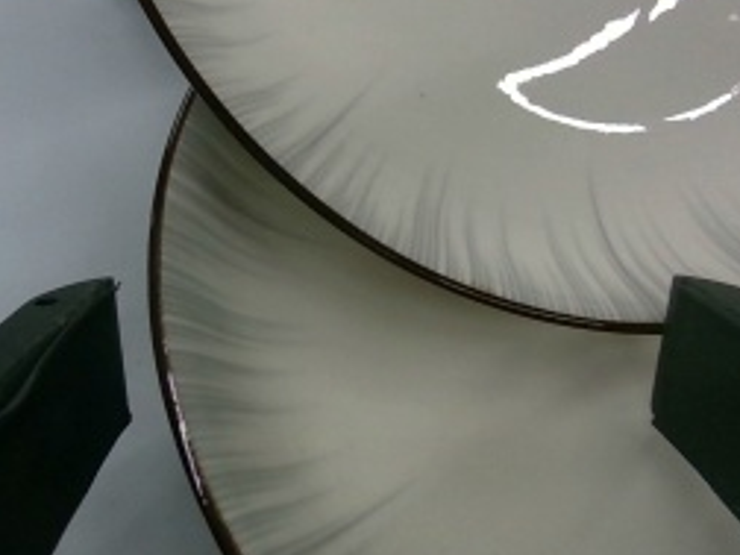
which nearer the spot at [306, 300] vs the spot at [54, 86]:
the spot at [306, 300]
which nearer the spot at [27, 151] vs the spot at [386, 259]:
the spot at [386, 259]
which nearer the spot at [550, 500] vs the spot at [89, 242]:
the spot at [550, 500]
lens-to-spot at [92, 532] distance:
4.3 inches
